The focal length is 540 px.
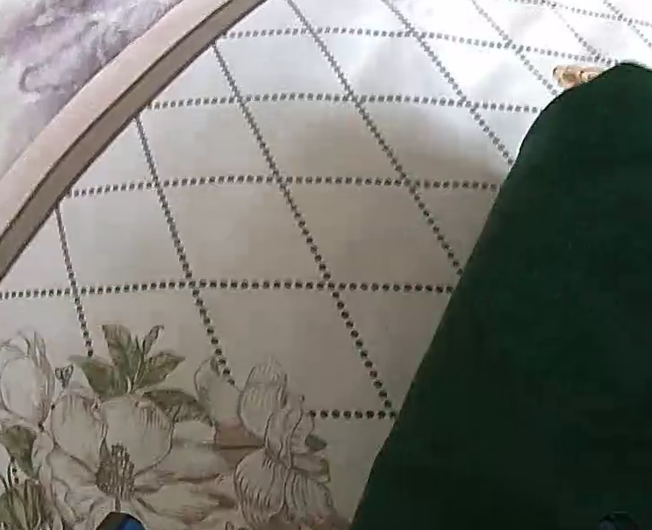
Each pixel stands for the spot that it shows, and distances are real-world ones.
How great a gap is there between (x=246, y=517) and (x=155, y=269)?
118mm

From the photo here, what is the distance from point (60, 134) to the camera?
285 mm

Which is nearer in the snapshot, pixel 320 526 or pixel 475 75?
pixel 320 526

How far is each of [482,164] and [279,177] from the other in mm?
100

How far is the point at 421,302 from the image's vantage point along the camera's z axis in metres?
0.230

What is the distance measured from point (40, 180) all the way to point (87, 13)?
161 millimetres

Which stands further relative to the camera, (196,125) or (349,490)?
(196,125)

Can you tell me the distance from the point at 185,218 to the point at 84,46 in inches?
7.09

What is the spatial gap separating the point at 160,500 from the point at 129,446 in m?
0.027

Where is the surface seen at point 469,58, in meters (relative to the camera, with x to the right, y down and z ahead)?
(0.081, -0.124, 0.292)

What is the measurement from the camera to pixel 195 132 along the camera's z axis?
27.5 centimetres

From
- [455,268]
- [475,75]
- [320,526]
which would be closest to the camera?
[320,526]

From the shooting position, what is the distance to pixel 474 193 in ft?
0.827

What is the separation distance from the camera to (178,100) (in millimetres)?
286

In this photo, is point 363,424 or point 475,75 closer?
point 363,424

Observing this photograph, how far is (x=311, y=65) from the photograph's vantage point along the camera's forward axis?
292 mm

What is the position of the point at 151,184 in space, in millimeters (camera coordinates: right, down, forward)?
(-89, -43, 262)

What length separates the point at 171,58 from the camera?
0.304m

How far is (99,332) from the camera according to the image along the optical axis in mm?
230

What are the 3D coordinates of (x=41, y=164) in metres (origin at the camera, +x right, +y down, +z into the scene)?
(-0.163, -0.063, 0.276)

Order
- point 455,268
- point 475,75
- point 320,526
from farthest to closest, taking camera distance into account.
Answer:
point 475,75
point 455,268
point 320,526

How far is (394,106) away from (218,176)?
98 mm

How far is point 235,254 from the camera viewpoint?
0.794 ft
